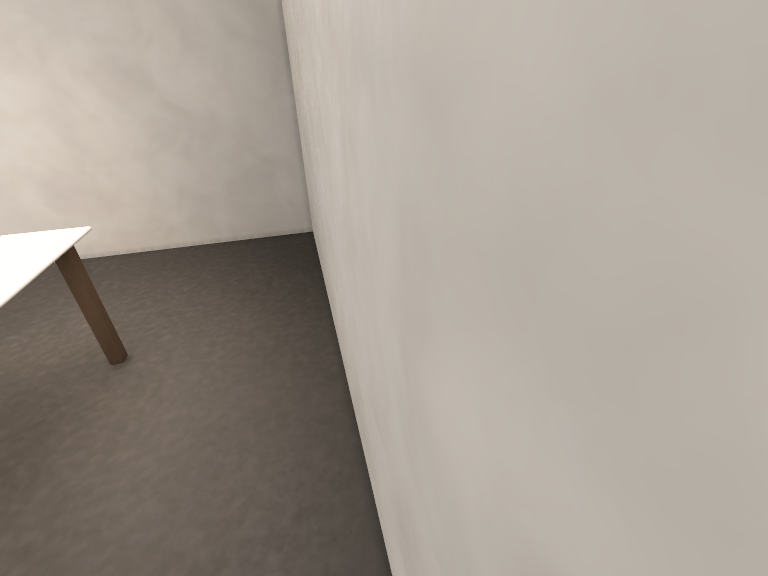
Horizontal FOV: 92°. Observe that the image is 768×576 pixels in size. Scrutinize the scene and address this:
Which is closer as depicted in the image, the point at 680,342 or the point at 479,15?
the point at 680,342

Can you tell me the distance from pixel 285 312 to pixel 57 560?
1418 mm

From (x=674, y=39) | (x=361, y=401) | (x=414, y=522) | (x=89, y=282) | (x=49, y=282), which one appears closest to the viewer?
(x=674, y=39)

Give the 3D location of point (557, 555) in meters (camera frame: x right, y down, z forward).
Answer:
(0.096, 0.147, 0.206)

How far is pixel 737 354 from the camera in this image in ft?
0.334

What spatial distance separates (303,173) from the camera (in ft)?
10.535

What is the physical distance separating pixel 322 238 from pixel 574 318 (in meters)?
1.974

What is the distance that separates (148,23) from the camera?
2.498 metres

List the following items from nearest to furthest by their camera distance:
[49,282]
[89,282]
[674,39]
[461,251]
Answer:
[674,39]
[461,251]
[89,282]
[49,282]

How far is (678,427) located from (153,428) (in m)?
1.915

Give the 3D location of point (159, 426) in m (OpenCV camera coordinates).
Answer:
(-0.967, 0.597, 1.607)

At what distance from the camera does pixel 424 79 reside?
11.38 inches

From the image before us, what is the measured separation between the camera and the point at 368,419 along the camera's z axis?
1102 millimetres

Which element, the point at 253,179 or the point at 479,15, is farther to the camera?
the point at 253,179

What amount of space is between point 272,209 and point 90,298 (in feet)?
5.750

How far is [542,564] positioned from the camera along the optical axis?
0.223 meters

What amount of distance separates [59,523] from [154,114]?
2620 millimetres

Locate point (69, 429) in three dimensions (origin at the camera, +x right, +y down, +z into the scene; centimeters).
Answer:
(-135.6, 61.0, 160.9)

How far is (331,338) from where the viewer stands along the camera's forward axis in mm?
2094

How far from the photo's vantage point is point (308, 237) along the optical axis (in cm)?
336.3

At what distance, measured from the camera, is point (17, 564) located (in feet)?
3.827

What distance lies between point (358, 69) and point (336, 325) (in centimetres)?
159.8

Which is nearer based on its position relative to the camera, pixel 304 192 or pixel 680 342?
pixel 680 342
